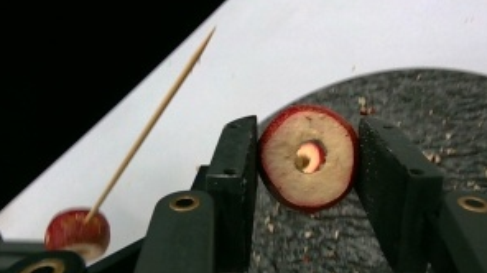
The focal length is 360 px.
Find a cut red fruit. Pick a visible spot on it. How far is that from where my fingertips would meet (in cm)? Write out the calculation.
Where the fingertips would meet: at (307, 148), depth ~ 11.2 cm
Cut red fruit: at (306, 142), depth ~ 9.8 cm
Forward = object depth - fingertip depth = 9.8 - 11.2 = -1.4 cm
Right of the fingertips ~ -0.1 cm
Down from the fingertips ~ -0.3 cm
Distance = sqrt(forward**2 + right**2 + down**2) = sqrt((-1.4)**2 + (-0.1)**2 + (-0.3)**2) = 1.4 cm
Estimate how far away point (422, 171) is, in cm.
7.4
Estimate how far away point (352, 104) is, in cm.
21.8
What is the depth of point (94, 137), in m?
0.459
